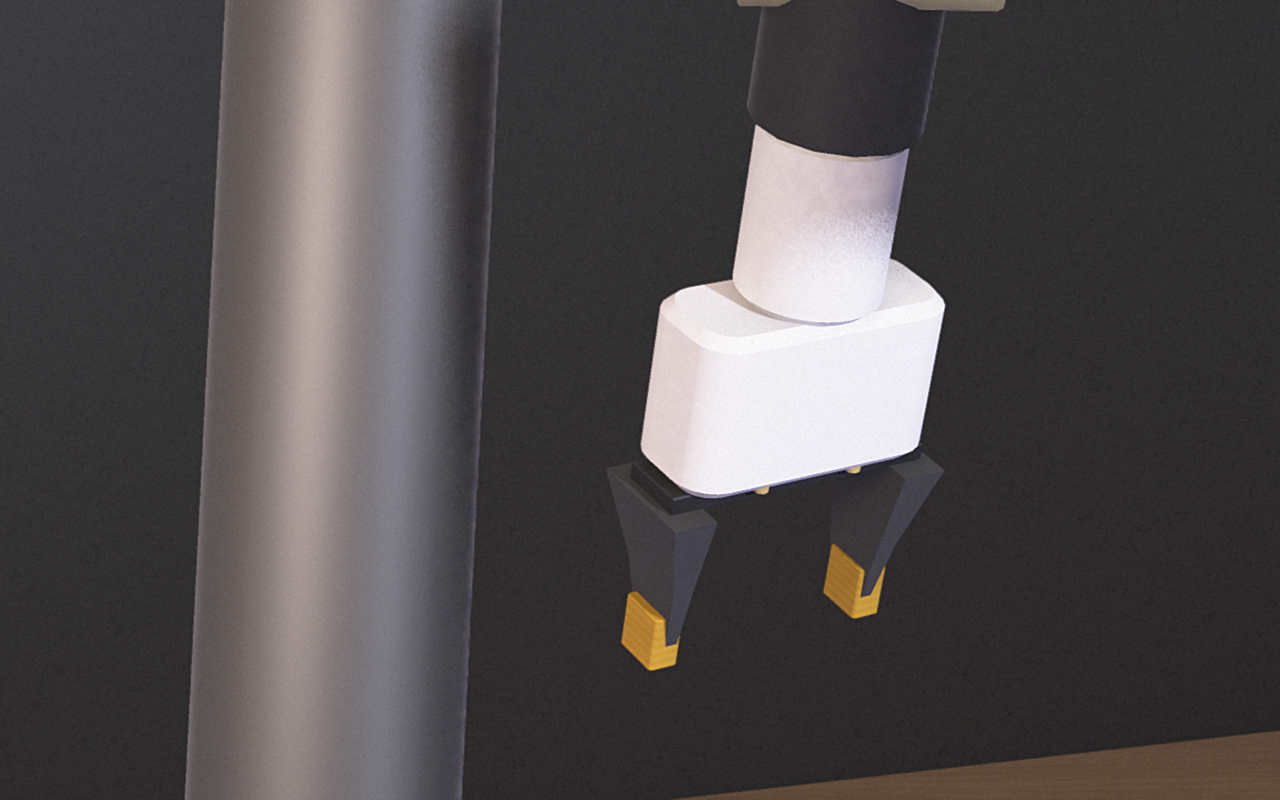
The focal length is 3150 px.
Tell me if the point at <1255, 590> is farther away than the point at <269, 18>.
yes
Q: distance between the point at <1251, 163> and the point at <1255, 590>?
My estimate is 0.65 m.
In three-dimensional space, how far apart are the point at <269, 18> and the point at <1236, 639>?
Just about 4.34 m.
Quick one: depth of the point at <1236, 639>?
That's 4.77 m.
